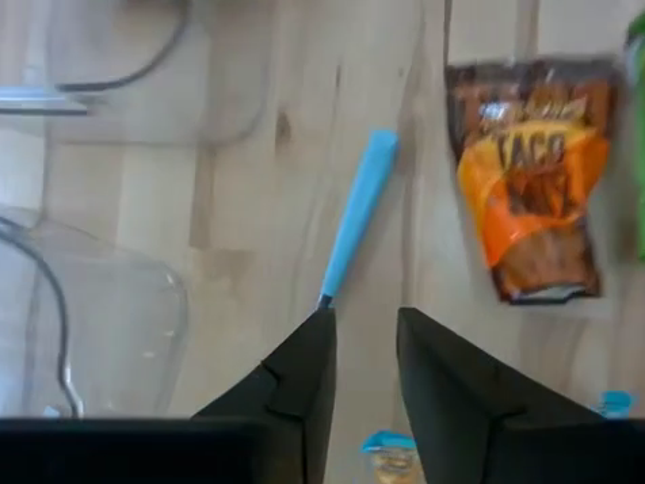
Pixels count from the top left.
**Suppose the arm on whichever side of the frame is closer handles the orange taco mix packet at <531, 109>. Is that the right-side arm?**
yes

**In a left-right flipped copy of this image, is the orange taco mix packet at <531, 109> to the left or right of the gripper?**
left

